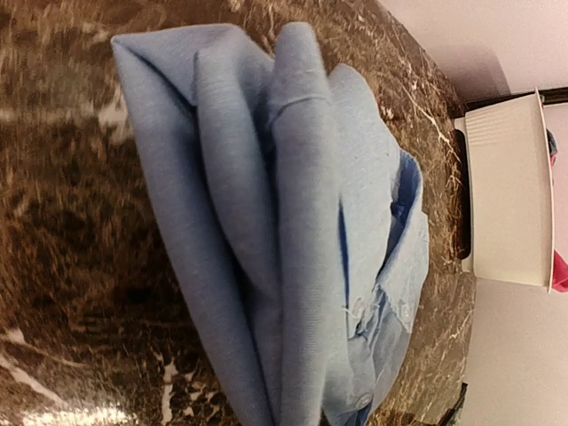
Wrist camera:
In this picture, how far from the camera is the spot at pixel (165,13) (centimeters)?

It's about 13.7 centimeters away.

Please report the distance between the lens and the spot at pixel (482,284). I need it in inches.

24.8 inches or so.

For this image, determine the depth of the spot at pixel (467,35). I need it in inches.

Depth: 15.1 inches.

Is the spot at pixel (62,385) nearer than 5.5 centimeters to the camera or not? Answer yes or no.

no

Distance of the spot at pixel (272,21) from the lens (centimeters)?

Its depth is about 18.9 centimeters.

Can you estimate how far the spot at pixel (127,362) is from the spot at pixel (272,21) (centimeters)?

Close to 23.0 centimeters.

